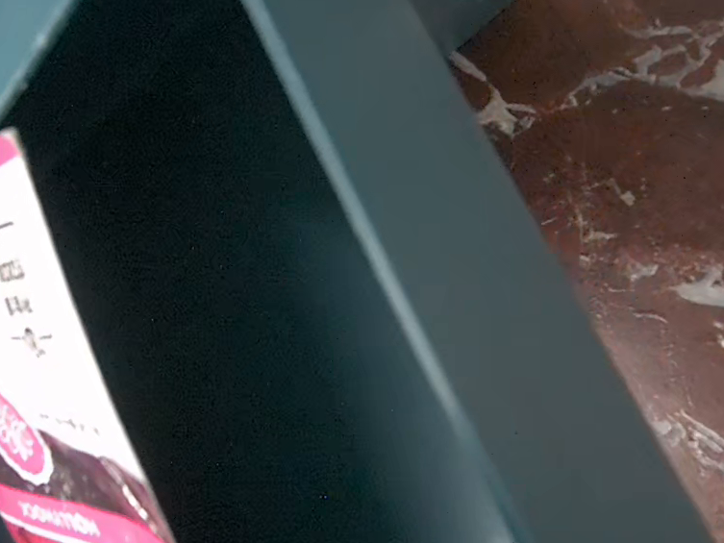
How far into the scene is point (669, 216), counting from the camera? Use metres. Return JSON.
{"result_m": 0.265}
What is the depth value of point (12, 308)? Use metres. Return JSON.
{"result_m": 0.087}
Less than 0.03m between the lens and point (17, 245)? Return JSON.
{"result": false}
Estimate how far from the lens point (703, 305) is. Use metres. Return JSON.
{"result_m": 0.271}
Depth of point (17, 268) from the viewer? Use metres. Return JSON.
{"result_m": 0.083}
Along the viewing direction, how far away is point (671, 37)? Use metres. Return JSON.
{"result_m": 0.250}
What distance separates point (55, 405) from the camera? Use metres. Return JSON.
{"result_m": 0.091}
Could you tell me how far apart point (17, 268) and point (703, 305) really are? Use metres. Return JSON.
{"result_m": 0.248}
